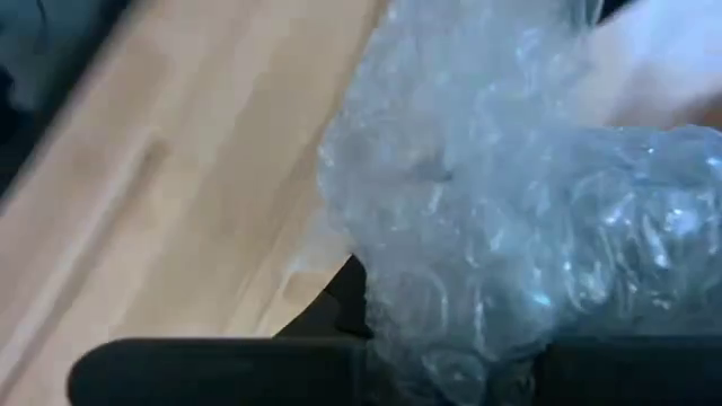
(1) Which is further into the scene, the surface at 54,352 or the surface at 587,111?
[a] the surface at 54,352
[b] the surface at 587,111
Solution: b
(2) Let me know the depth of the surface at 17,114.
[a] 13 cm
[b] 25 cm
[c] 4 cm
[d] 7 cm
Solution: b
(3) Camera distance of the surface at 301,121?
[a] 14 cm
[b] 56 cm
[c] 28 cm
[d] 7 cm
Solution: c
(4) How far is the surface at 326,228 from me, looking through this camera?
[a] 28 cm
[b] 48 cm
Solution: a
